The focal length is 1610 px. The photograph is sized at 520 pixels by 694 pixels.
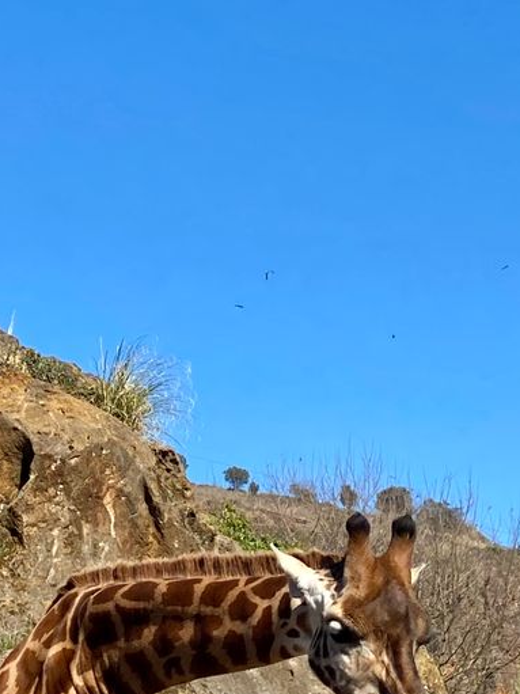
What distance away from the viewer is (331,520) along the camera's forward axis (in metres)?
32.5

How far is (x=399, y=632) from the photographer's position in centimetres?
567

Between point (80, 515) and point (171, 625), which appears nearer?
point (171, 625)

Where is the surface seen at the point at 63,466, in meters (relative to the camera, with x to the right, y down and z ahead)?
(-1.86, 1.13, 15.12)

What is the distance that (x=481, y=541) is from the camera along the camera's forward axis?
33586 millimetres

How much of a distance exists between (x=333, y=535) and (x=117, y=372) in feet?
47.4

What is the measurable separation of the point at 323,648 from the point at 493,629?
926 inches

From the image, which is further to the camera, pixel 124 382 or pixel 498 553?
pixel 498 553

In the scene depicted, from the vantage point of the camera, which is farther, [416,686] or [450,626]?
[450,626]

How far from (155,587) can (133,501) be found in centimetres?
888

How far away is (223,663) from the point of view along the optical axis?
20.1 feet

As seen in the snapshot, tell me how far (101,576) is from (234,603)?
103cm

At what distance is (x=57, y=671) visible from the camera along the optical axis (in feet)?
21.7

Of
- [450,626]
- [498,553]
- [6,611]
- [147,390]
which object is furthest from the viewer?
[498,553]

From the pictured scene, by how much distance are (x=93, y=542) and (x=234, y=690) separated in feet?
9.85

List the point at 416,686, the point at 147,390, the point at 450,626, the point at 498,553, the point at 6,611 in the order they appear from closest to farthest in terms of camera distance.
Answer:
the point at 416,686, the point at 6,611, the point at 147,390, the point at 450,626, the point at 498,553

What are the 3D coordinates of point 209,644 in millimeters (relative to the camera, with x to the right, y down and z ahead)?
(-192, 1139, 6144)

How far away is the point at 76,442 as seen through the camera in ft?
50.1

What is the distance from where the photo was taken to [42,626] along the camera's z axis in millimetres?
6949

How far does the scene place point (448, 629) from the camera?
92.0 ft

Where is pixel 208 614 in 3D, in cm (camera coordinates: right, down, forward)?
(-20, 103, 618)

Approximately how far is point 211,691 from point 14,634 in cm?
260

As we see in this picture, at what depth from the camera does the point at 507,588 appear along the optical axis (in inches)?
1227
